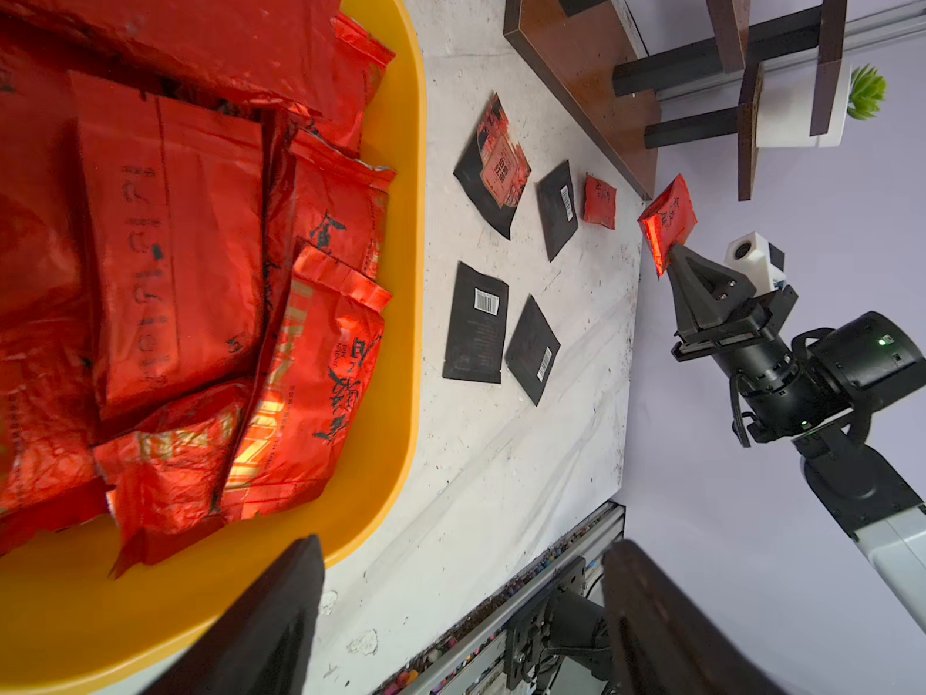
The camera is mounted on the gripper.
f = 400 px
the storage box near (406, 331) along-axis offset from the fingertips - 12 cm
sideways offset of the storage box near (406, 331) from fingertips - Left 3 cm
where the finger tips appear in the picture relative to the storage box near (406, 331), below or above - Below
